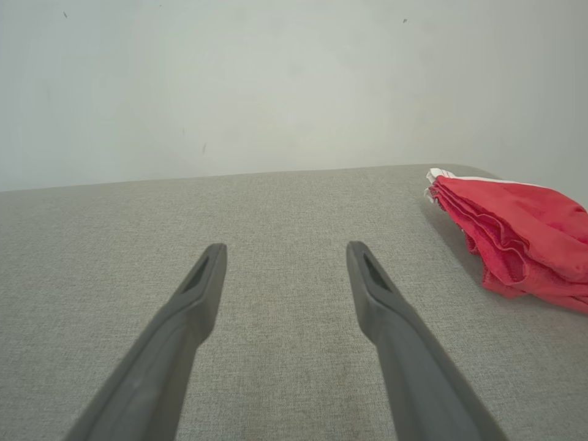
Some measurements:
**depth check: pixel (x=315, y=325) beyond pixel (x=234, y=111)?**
Nope

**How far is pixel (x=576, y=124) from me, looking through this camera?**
About 59.5 cm

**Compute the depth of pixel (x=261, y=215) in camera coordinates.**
About 33.3 cm

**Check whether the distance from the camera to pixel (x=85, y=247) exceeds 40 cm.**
Nope

